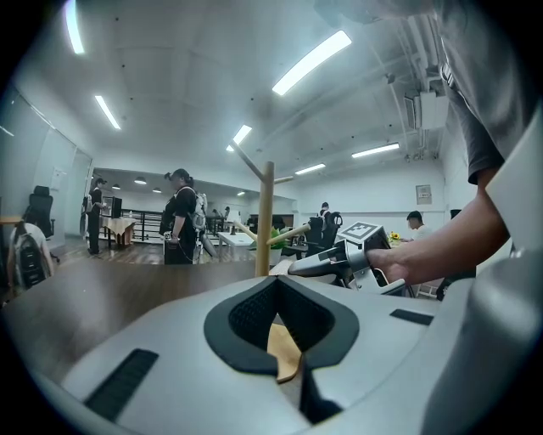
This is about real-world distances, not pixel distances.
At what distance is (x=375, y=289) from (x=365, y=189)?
479.0cm

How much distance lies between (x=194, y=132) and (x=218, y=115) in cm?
112.6

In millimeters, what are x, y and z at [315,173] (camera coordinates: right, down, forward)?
(1779, -1740, 5226)

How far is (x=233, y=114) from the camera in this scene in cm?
270.0

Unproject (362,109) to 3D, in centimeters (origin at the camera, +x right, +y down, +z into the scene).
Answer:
(191.2, -226.2, 195.2)

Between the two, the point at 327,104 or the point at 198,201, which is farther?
the point at 327,104

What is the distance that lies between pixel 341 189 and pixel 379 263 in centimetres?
501.2

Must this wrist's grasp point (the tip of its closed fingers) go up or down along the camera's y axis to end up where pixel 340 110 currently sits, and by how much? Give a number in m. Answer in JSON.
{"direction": "up", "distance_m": 2.355}

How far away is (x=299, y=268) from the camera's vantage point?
0.689ft

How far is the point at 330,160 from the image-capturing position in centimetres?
428.8

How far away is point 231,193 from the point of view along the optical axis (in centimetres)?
577.8

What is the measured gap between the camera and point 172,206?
114.7 cm

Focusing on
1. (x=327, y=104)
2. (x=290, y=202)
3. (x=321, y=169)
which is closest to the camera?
(x=327, y=104)

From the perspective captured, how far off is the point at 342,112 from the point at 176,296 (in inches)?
144.64

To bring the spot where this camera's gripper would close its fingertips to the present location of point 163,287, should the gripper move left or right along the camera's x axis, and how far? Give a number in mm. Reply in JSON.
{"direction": "left", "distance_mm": 380}

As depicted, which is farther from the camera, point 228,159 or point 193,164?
point 228,159

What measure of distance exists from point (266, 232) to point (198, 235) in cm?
141.9

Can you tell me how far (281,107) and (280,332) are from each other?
3.49m

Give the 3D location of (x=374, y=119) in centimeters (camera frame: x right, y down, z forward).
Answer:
(233.5, -220.0, 209.3)

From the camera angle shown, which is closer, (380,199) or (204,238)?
(204,238)

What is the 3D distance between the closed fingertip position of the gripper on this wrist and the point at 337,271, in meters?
0.14

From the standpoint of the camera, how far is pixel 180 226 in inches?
44.22

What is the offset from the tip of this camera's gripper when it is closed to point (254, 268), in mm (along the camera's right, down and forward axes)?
(-111, 229, 527)

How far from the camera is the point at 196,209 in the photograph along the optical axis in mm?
1301

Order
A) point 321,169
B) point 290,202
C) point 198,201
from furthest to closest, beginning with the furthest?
point 290,202 → point 321,169 → point 198,201

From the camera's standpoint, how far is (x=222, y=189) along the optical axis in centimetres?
550.9

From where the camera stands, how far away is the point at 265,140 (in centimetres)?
360.0
